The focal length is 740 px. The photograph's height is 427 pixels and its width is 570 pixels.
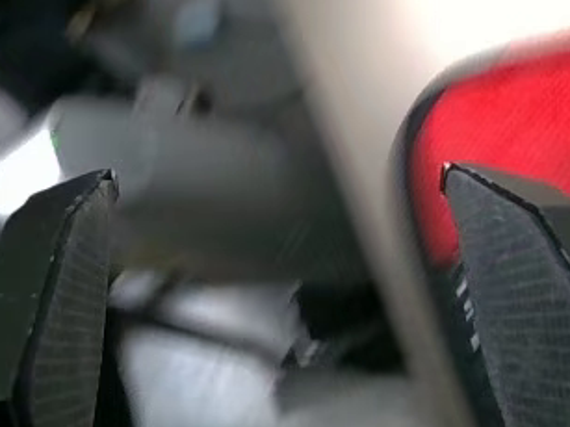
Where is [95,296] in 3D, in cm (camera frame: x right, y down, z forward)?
(-2.3, 1.0, 8.8)

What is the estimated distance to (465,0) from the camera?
0.680 feet

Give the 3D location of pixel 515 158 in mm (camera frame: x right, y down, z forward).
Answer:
(53, -13, 176)

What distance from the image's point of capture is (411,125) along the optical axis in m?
0.191

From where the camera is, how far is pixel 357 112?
0.678 ft

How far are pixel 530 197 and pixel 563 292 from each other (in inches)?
0.59

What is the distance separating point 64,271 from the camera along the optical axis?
0.246 feet

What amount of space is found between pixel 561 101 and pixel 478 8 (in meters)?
0.041

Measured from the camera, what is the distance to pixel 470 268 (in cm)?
10.5

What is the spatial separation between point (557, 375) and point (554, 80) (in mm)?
122

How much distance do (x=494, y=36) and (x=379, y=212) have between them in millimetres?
58

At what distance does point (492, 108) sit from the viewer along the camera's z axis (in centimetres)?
18.4

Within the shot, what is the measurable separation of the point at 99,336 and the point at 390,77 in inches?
5.49

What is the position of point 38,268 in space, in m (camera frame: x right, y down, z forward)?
(-0.025, 0.006, 0.073)

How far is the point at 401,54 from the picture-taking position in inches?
8.17

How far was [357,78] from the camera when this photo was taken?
20.9 cm

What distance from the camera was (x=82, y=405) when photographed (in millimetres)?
80

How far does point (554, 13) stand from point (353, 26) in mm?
54
